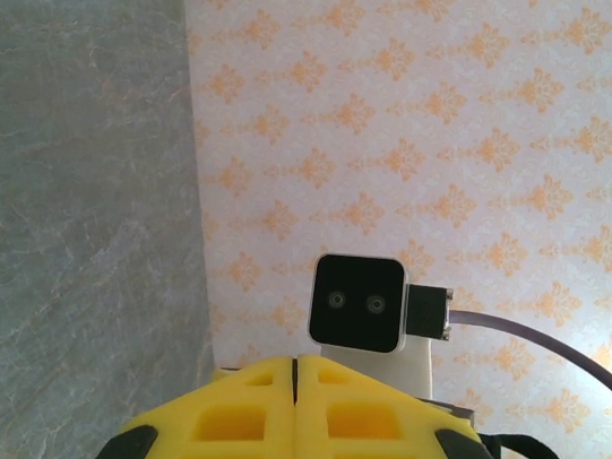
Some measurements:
Query: Given point (511,182) and point (152,380), return the one farther from the camera.
Result: point (511,182)
Query: Given point (321,344) and point (215,101), return the one farther from the camera.
Result: point (215,101)
Query: Given point (322,20) and point (94,216), return the one farther from the camera.
Result: point (322,20)
Query: i need the depth for point (535,216)
(Unit: cm) Leave out the unit.
Result: 60.6
